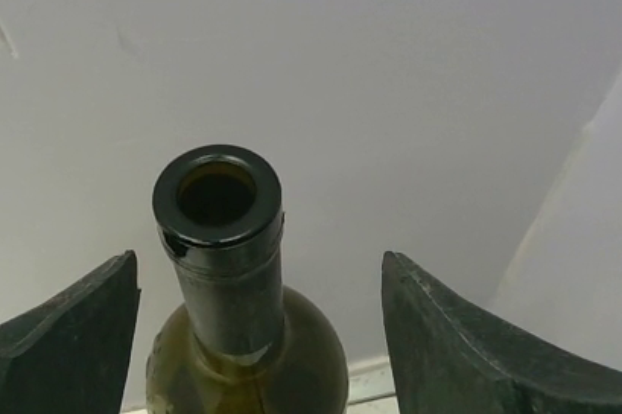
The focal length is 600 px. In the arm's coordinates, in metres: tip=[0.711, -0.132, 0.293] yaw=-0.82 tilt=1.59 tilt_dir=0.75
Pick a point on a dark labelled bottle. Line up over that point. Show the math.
Dark labelled bottle: at (248, 369)
Going straight down, the gripper lands at: (258, 268)
Gap right in the image: about -0.004 m
Gap up in the image: about -0.003 m
Image right, in the arm's axes = (cos(yaw), sin(yaw)) = (cos(-0.82), sin(-0.82)) = (0.682, -0.731)
Image up, in the arm's axes = (-sin(yaw), cos(yaw)) = (0.731, 0.682)
Move = gap right * image right + gap up * image up = -0.004 * (0.682, -0.731) + (-0.003) * (0.731, 0.682) = (-0.005, 0.001) m
New position = tip + move = (0.711, -0.132) + (-0.005, 0.001) = (0.706, -0.131) m
Distance to move = sqrt((-0.005)^2 + 0.001^2) = 0.005 m
Already lined up (within 0.02 m)? 0.005 < 0.02, so yes
